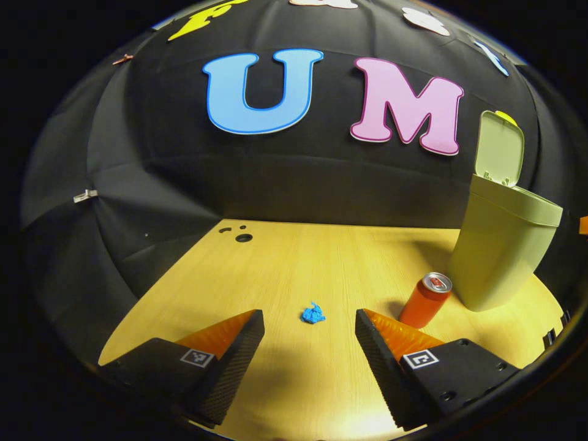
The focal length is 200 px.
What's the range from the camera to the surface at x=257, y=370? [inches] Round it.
Around 8 in
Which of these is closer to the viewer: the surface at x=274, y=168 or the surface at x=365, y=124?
The surface at x=365, y=124
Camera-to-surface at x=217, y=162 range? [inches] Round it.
Around 21 in
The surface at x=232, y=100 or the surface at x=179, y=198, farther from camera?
The surface at x=179, y=198
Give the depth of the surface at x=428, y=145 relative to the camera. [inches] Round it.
Around 17 in
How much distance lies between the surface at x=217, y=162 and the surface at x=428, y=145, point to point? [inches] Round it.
Around 25 in
